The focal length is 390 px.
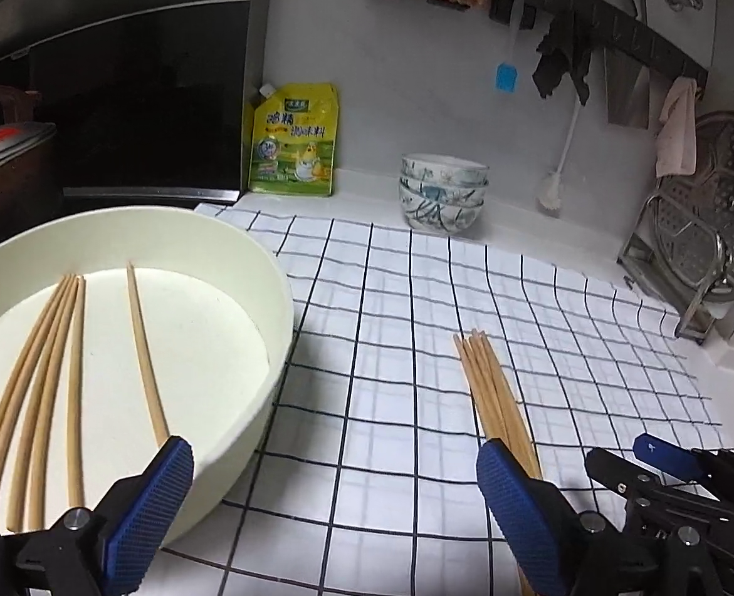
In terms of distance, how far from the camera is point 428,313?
1.174ft

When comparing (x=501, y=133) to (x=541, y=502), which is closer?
(x=541, y=502)

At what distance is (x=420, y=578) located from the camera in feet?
0.522

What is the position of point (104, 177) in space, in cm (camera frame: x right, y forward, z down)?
(-42.2, 50.0, -21.1)

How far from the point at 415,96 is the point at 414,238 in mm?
237

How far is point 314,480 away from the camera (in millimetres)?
201

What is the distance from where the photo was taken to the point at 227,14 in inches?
14.76

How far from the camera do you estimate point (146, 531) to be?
6.5cm

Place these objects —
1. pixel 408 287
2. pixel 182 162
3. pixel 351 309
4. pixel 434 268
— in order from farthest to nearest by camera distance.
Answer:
pixel 182 162 > pixel 434 268 > pixel 408 287 > pixel 351 309

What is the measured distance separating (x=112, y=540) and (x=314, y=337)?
0.252 m

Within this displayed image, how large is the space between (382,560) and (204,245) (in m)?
0.256

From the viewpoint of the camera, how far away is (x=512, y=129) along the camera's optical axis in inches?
20.67

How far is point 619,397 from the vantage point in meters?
0.307

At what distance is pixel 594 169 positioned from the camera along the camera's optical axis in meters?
0.540

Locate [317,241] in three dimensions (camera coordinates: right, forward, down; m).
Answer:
(-0.055, 0.424, -0.064)

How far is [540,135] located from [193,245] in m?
0.521

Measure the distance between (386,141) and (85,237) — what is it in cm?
43.4

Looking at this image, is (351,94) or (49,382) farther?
(351,94)

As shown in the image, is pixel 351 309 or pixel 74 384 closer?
pixel 74 384

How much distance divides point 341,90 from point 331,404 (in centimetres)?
46.3

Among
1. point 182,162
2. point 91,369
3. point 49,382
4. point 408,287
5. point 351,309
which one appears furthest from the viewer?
point 182,162

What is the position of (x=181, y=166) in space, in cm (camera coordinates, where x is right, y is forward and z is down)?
(-26.8, 49.8, -20.2)

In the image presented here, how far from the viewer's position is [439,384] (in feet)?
0.932
